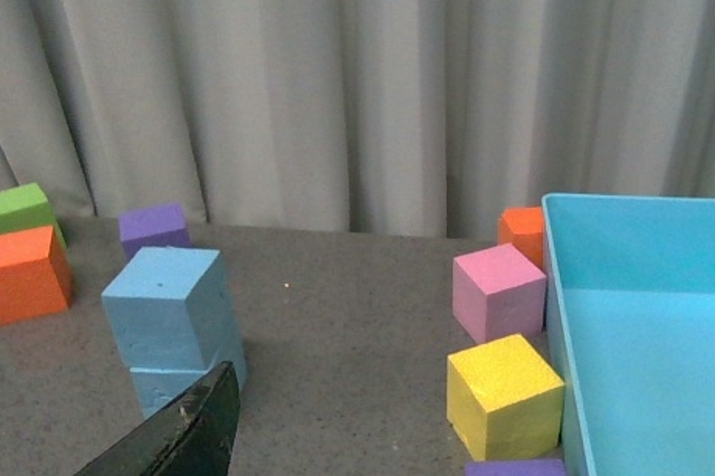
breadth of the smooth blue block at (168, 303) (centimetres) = 8.1
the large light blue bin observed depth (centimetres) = 59.8
